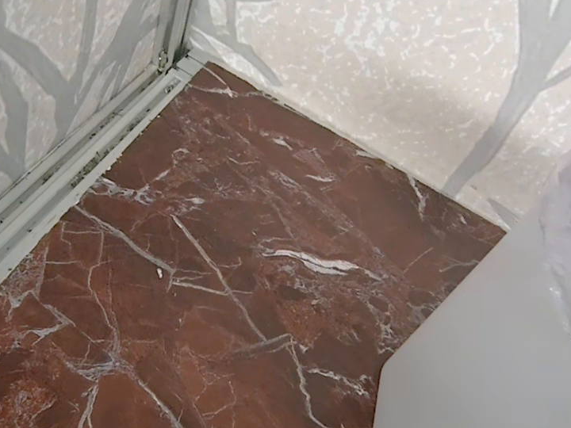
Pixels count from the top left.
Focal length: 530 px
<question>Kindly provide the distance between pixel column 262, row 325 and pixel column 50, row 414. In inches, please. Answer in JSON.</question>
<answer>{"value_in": 7.2}</answer>
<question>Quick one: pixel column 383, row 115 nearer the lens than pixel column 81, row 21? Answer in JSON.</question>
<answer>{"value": false}</answer>
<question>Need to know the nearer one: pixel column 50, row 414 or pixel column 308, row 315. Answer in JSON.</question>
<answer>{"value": "pixel column 50, row 414"}</answer>
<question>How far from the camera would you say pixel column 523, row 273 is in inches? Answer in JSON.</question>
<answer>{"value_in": 12.4}</answer>
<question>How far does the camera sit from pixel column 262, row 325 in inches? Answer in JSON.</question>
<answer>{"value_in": 18.0}</answer>
